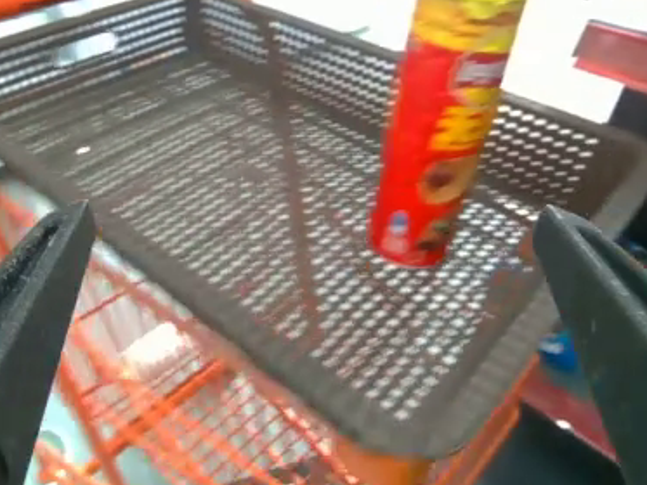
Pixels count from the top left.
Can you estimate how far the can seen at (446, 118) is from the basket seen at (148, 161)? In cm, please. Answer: 28.6
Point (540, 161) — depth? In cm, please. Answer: 50.0
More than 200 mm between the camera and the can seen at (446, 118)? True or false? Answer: true
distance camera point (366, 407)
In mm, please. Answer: 261
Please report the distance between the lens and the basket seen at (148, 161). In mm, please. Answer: 515
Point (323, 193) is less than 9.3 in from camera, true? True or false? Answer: false
